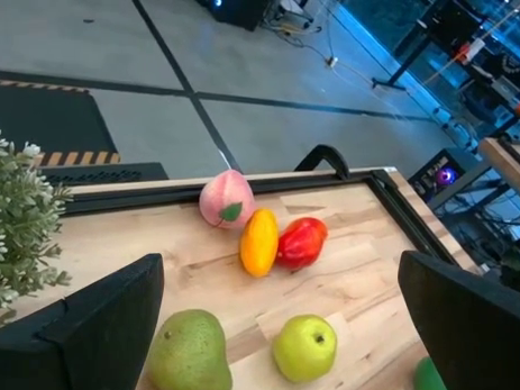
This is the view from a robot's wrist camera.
Question: Planning a pinch grasp: is the pale pink peach narrower than the 6 centimeters finger gap?
Answer: No.

Question: Taking depth into account, what's the distance between the green pear near column 189, row 370 and the pale pink peach near column 226, row 191? [centimeters]
Answer: About 23.9 centimeters.

Question: Which is nearer in depth, the green pear near column 189, row 370 or the pale pink peach?
Answer: The green pear.

